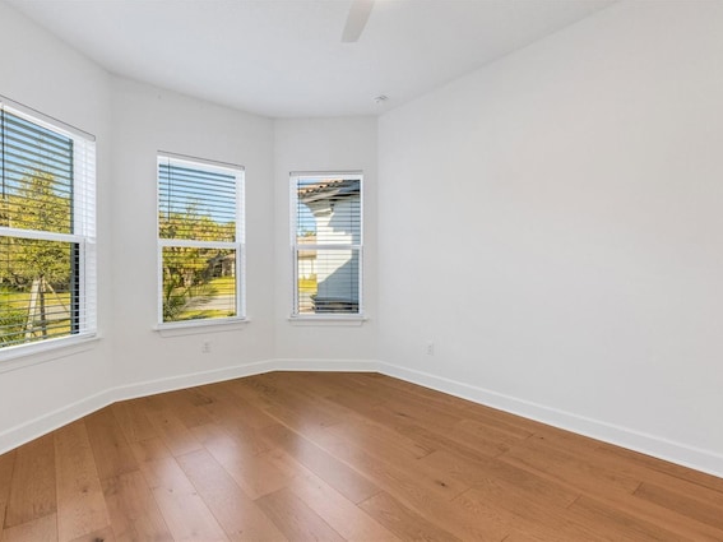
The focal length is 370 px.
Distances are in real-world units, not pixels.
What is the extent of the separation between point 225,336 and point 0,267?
6.05ft

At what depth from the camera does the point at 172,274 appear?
3.66 metres

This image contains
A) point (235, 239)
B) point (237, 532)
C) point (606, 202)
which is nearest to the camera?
point (237, 532)

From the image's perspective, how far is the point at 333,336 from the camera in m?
4.16

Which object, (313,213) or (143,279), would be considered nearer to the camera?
(143,279)

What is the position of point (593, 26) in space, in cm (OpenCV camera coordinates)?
(156, -164, 247)

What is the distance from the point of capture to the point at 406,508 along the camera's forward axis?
1.79 m

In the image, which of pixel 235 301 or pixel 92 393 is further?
pixel 235 301

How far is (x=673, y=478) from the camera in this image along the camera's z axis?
2.01 meters

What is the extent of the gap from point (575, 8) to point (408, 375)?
3236 mm

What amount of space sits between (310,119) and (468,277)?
2.45 meters

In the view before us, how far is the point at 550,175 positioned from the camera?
8.97 ft

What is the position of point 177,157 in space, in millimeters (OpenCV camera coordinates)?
(-1752, -1086, 3621)

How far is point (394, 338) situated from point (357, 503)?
7.24ft

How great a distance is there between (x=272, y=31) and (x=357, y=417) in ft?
9.42

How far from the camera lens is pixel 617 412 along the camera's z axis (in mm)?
2409

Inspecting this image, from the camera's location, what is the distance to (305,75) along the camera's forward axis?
10.6 feet

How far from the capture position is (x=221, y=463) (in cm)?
222

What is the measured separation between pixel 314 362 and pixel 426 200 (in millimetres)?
2124

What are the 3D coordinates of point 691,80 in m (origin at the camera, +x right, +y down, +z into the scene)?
(1.89, -1.09, 2.10)

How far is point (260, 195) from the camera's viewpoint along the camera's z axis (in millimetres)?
4107

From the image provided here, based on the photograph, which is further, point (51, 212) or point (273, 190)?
point (273, 190)

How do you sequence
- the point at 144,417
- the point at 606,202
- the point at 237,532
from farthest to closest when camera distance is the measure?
the point at 144,417 > the point at 606,202 > the point at 237,532
